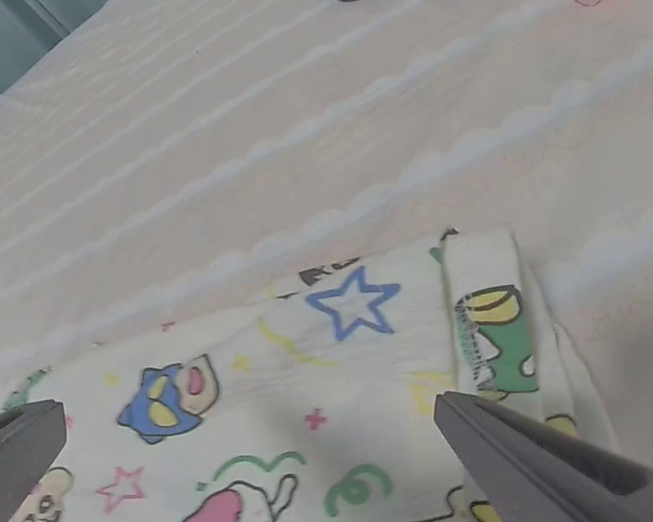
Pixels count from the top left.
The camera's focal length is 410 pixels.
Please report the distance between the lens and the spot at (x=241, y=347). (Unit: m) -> I'd say 0.159 m.
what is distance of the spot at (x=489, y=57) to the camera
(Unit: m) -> It's about 0.218 m away.
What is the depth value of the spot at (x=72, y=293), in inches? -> I'd estimate 10.8 in.
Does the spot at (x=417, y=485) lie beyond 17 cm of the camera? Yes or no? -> No
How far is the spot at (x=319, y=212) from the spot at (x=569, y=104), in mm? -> About 138 mm, straight-line.
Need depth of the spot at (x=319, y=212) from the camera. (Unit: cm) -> Approximately 21.6 cm.
